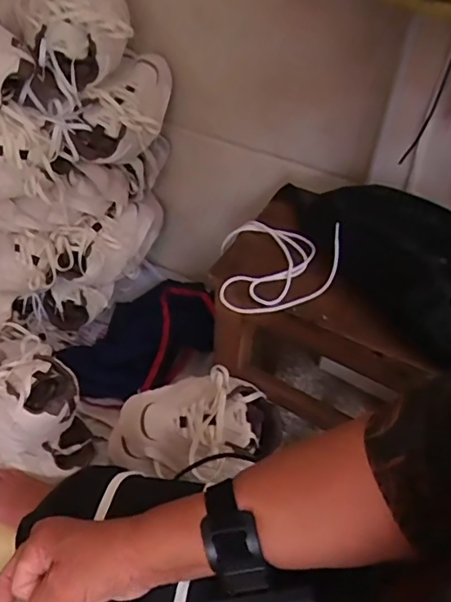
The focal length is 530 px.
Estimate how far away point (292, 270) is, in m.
0.625
